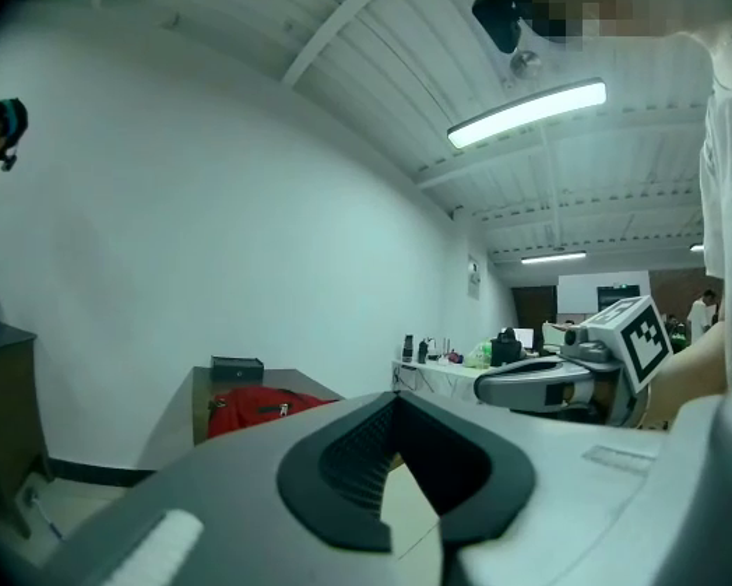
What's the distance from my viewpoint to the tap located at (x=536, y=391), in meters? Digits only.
Tap not visible
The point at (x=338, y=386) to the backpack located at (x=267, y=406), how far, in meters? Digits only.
1.11
